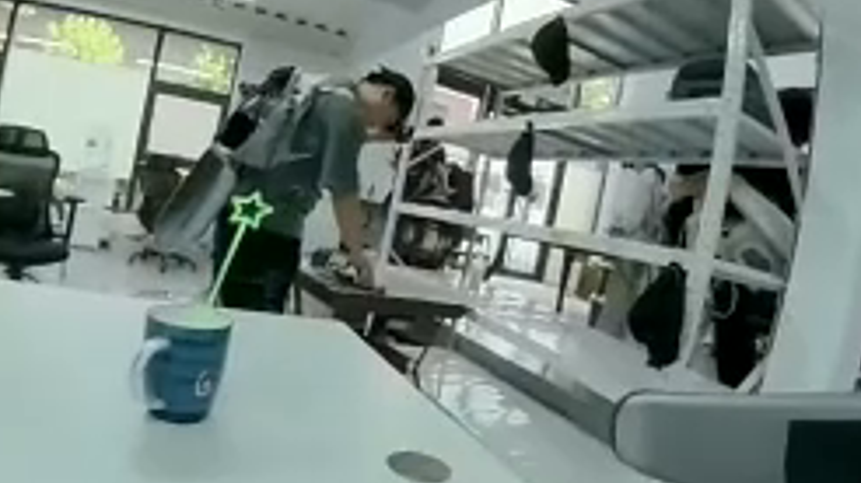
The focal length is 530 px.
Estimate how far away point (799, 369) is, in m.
1.535
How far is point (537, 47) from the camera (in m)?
2.107
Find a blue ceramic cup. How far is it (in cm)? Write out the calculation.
Position in the image: (183, 337)
Edge pixels: (141, 351), (222, 371)
Apparent size = sqrt((222 - 141)^2 + (371 - 351)^2) = 83 px
Real size ≈ 7.8 cm
Distance = focal length * real size / apparent size = 530 * 7.8 / 83 = 49.8 cm
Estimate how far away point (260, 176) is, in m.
1.966
